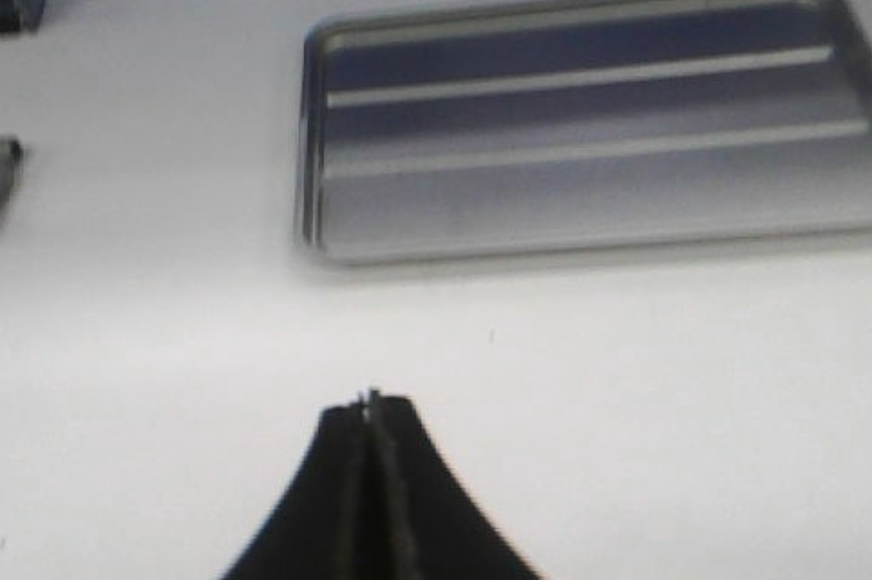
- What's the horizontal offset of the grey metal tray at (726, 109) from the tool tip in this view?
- right by 147 millimetres
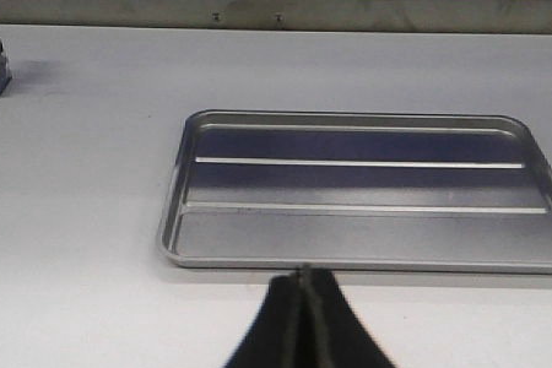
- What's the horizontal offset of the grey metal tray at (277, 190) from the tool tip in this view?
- left by 13 millimetres
